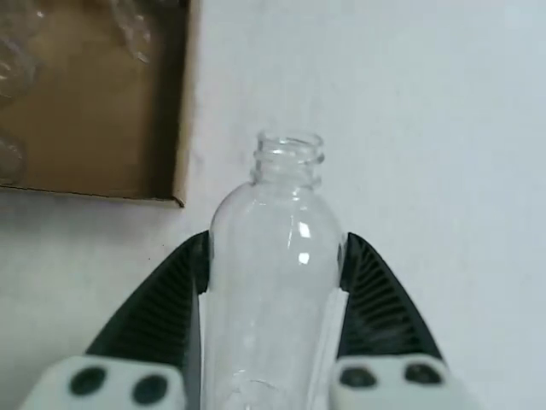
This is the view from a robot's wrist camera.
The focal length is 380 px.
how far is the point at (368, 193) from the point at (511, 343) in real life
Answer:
roughly 0.162m
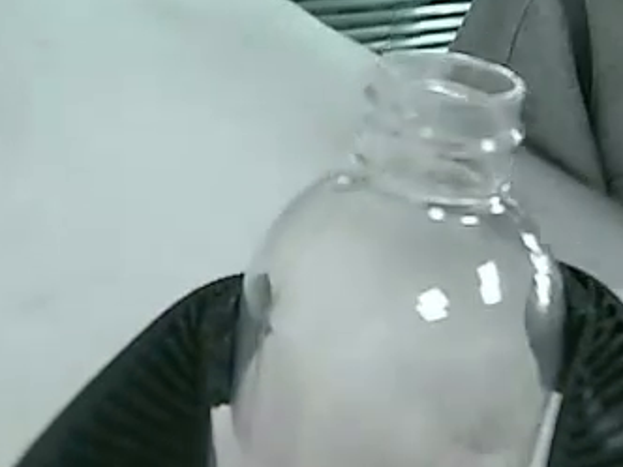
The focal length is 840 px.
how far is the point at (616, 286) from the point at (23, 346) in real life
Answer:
roughly 0.283m
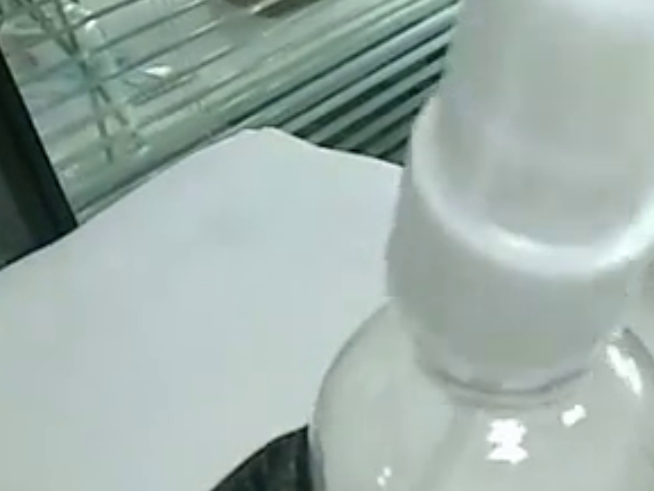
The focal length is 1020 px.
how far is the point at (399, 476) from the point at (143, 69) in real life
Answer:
roughly 0.872m
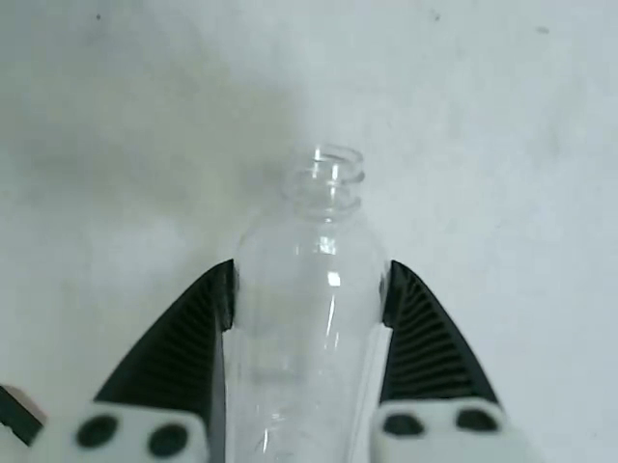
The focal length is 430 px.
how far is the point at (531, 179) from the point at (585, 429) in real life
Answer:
roughly 0.111m
